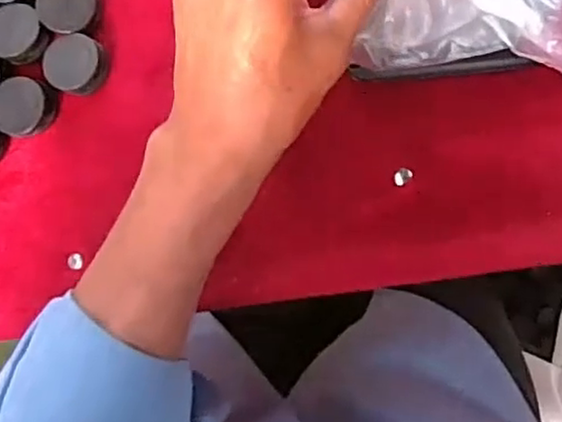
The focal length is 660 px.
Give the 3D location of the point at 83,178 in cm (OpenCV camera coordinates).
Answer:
(-10.9, -2.0, 38.3)

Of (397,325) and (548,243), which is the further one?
(397,325)

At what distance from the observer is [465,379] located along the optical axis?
20.58 inches

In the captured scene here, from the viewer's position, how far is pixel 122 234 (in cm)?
31.0

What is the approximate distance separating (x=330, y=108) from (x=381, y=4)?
0.063m

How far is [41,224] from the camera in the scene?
385 mm

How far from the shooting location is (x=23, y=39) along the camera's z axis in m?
0.379

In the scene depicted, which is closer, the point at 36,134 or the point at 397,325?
the point at 36,134

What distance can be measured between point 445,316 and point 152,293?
0.311 meters

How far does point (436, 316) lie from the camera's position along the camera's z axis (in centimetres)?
54.4

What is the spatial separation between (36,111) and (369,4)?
0.655ft

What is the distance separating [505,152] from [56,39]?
259 mm

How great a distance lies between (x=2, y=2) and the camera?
0.381 meters

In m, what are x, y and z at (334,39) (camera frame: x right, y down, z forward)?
(0.024, -0.075, 0.282)

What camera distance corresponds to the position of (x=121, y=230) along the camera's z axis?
31.1 centimetres

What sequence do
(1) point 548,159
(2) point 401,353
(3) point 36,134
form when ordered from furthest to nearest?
(2) point 401,353
(3) point 36,134
(1) point 548,159

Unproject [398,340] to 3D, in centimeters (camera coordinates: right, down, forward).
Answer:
(9.4, 10.0, 53.3)

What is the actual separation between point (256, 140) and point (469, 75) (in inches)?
5.55

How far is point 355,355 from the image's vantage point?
0.528 m

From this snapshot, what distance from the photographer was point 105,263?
312mm

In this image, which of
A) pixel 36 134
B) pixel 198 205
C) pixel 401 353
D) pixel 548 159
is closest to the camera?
pixel 198 205

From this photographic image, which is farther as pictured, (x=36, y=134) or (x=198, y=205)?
(x=36, y=134)

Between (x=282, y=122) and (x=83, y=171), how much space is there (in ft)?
0.502
